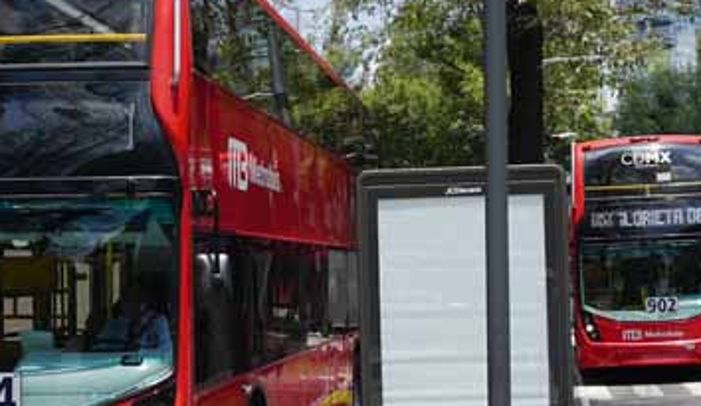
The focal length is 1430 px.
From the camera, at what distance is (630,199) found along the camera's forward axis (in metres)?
24.4

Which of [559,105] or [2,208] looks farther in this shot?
[559,105]

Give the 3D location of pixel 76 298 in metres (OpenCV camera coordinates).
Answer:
(-1.57, 0.55, 8.21)

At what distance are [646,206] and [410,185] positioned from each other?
50.5 ft

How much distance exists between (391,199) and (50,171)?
98.2 inches

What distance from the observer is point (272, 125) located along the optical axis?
1181 centimetres

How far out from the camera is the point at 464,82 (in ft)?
132

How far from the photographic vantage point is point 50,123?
329 inches

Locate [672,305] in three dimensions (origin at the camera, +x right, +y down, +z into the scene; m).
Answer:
(5.49, 1.76, 24.35)

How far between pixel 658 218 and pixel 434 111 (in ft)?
69.2

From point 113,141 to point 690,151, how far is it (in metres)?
17.7

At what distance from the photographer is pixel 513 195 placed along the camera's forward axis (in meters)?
9.48

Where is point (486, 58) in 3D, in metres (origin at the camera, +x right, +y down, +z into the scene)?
(0.78, -0.83, 8.26)

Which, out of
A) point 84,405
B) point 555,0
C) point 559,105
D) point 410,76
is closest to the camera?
point 84,405

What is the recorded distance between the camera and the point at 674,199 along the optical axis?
79.9ft

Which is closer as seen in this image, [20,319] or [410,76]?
[20,319]

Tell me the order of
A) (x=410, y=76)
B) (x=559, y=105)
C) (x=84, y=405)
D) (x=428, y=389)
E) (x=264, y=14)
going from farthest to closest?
(x=410, y=76)
(x=559, y=105)
(x=264, y=14)
(x=428, y=389)
(x=84, y=405)

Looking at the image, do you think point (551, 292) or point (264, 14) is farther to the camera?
point (264, 14)

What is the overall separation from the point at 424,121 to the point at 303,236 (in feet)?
106

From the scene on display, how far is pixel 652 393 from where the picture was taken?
23.9 meters

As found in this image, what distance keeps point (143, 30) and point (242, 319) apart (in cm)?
252

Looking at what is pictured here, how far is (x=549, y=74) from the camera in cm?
2925

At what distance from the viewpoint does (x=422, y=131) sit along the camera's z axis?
1787 inches
